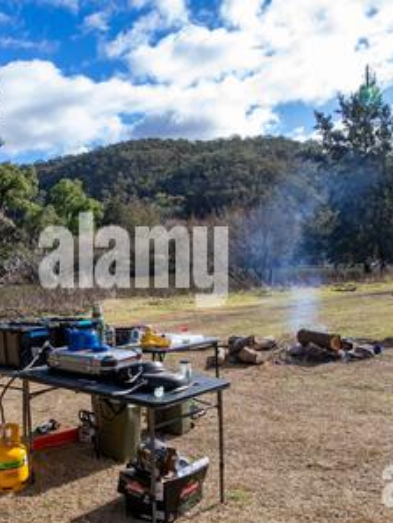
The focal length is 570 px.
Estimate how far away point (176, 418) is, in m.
4.621
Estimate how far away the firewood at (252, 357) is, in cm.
727.9
